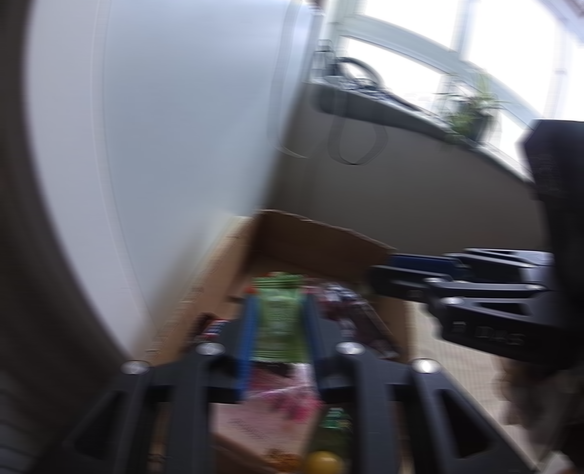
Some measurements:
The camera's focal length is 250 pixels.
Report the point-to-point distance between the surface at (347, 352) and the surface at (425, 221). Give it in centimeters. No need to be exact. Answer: 77cm
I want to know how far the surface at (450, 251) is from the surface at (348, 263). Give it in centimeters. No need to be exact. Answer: 68cm
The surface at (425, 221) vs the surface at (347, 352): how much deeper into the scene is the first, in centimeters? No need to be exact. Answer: 64cm
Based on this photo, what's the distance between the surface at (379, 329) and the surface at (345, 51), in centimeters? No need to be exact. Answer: 141cm
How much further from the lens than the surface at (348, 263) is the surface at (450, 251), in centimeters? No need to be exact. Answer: 46cm
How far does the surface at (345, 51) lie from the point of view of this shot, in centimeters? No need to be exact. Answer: 107cm
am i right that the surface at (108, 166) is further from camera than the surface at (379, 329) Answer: no
